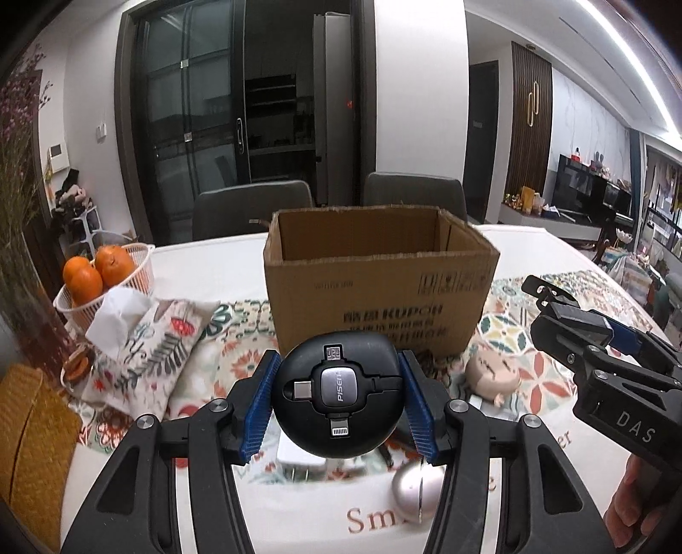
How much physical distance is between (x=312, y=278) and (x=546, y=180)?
134.95 inches

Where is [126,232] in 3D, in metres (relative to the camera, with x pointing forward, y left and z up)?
(1.296, 1.408, 0.385)

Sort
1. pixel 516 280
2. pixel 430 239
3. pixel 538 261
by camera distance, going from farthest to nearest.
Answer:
pixel 538 261
pixel 516 280
pixel 430 239

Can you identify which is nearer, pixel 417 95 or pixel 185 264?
pixel 185 264

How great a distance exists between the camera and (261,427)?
0.082 m

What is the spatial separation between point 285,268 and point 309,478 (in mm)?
191

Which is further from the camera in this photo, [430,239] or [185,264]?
[185,264]

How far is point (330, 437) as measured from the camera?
3.24 inches

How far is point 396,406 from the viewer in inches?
3.53

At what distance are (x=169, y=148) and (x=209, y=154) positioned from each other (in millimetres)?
287

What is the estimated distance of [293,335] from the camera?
24.4cm

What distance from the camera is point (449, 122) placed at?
121.7 cm

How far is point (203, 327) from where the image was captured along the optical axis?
1.132 feet

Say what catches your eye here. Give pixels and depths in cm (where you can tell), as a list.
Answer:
- cardboard box [379, 290]: 22.4 cm
- round black cable reel [338, 393]

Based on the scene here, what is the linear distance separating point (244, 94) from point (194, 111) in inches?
12.41

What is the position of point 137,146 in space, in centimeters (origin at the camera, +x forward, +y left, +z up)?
(109.7, 125.8, 90.1)

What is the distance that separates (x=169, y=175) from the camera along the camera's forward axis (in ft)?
4.198

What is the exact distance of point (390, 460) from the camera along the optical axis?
20.6 cm
